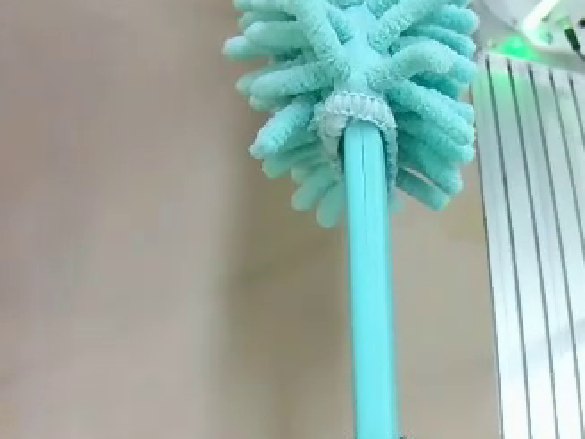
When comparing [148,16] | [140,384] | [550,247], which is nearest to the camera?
[140,384]

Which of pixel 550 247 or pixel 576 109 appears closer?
pixel 550 247

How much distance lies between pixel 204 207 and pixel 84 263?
3.46 inches

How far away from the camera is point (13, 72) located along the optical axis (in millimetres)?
460

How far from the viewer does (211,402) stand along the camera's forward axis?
1.231 feet

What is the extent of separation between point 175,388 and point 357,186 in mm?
270

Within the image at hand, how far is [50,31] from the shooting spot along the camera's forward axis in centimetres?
48.4

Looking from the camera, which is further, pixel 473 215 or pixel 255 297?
pixel 473 215

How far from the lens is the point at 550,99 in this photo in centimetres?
74.8

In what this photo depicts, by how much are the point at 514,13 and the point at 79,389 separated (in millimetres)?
674

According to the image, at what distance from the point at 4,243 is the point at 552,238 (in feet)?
1.74

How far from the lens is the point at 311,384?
391 millimetres

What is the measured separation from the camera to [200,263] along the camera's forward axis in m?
0.42

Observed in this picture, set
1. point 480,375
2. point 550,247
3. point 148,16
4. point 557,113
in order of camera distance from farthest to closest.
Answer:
point 557,113
point 550,247
point 148,16
point 480,375

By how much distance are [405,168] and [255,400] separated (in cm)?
24.9

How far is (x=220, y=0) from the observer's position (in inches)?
20.74

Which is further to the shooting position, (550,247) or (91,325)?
(550,247)

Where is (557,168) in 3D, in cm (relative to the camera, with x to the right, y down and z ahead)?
(30.1, -6.4, 70.1)

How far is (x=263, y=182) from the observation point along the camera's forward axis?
0.45m

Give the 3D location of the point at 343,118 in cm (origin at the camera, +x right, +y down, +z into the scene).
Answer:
(1.1, -2.2, 14.2)

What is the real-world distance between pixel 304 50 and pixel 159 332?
27.4cm

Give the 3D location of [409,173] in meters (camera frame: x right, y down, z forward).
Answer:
(0.031, -0.012, 0.170)

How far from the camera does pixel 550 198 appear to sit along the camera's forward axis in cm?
67.9
